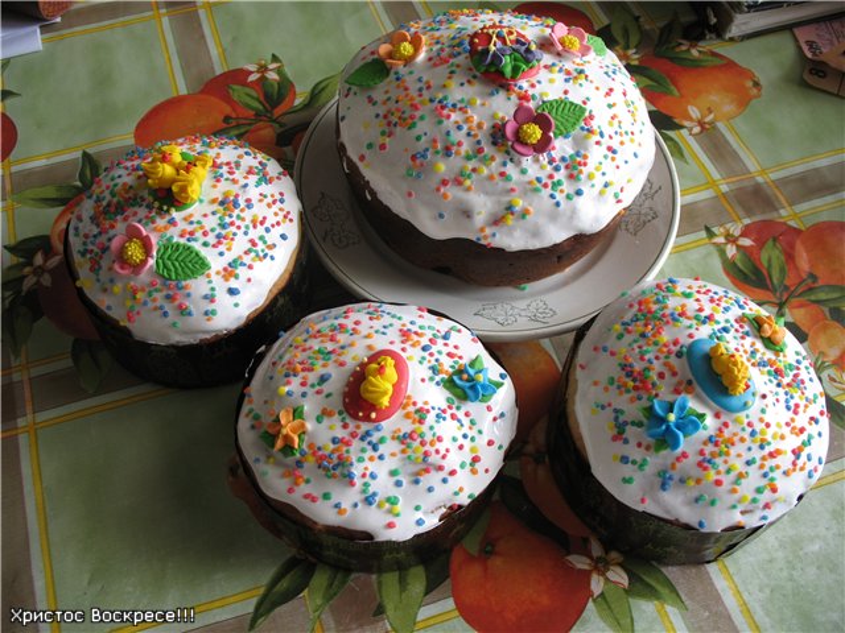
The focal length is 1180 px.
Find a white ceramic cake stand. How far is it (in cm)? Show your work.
Pixel: (466, 298)
Endpoints: (308, 230), (654, 274)
Span in pixels = sqrt((654 - 308)^2 + (274 - 230)^2) = 349 px
Real span ≈ 21.6 cm
Distance = focal length * real span / span in pixels = 1180 * 21.6 / 349 = 73.0 cm
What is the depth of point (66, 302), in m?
0.758
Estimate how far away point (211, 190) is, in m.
0.675
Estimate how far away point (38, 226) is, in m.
0.792
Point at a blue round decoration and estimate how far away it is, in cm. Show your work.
Pixel: (714, 380)
Endpoints: (688, 347), (743, 410)
Span in pixels = sqrt((743 - 688)^2 + (410 - 347)^2) = 84 px
Real span ≈ 4.4 cm
Distance = focal length * real span / span in pixels = 1180 * 4.4 / 84 = 61.8 cm
